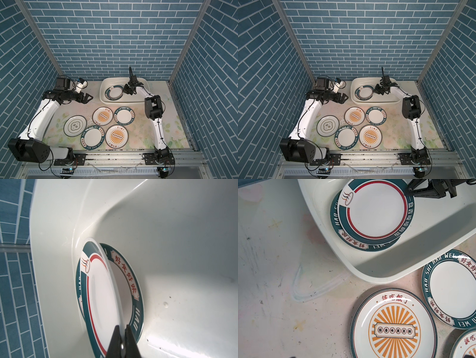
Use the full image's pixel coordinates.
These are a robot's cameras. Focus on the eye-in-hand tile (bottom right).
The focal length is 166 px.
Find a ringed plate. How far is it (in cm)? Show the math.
Location: (375, 207)
Edge pixels: (340, 195), (411, 218)
Span in the image = sqrt((411 - 340)^2 + (218 - 195)^2) = 75 px
Physical span ≈ 17.7 cm
Depth = focal length * physical span / span in the image = 166 * 17.7 / 75 = 39.2 cm
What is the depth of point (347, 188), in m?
0.396
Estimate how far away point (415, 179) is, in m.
0.347
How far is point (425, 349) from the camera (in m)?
0.345
